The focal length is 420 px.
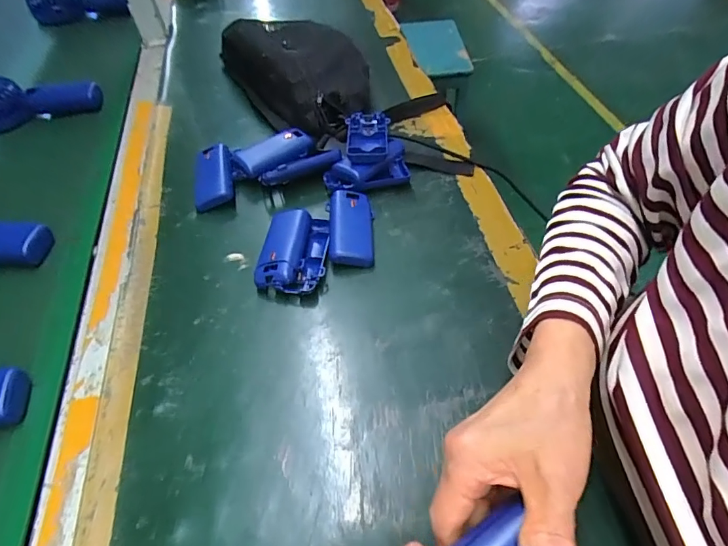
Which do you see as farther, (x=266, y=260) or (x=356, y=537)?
(x=266, y=260)

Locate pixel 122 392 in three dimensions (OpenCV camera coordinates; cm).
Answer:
(-19.2, 9.5, 33.7)

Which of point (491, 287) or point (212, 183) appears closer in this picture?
point (491, 287)

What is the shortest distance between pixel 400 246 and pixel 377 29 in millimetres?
563

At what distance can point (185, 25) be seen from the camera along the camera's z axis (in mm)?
808

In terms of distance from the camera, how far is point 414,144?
52.2 centimetres

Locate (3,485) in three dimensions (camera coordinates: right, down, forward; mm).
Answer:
(-288, 170, 338)

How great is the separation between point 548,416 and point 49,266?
0.487 m

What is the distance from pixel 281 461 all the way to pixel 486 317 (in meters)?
0.208

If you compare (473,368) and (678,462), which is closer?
(678,462)

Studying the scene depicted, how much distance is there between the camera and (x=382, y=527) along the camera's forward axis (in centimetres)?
28.2

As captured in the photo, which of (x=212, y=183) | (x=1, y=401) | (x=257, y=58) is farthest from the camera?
(x=257, y=58)

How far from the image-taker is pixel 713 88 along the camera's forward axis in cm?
24.5

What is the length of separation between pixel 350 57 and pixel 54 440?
535 millimetres

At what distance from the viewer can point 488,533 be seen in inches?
8.13

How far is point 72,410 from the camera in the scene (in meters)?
0.329

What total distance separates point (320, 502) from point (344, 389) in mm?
82

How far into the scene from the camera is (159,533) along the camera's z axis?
279mm

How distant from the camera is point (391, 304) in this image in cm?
38.9

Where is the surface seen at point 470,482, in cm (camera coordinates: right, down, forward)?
(5.3, 10.4, 21.0)

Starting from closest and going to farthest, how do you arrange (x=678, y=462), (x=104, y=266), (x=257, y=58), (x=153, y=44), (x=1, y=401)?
(x=678, y=462) → (x=1, y=401) → (x=104, y=266) → (x=257, y=58) → (x=153, y=44)

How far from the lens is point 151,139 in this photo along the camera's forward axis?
0.557 metres

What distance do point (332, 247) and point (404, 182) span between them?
129mm
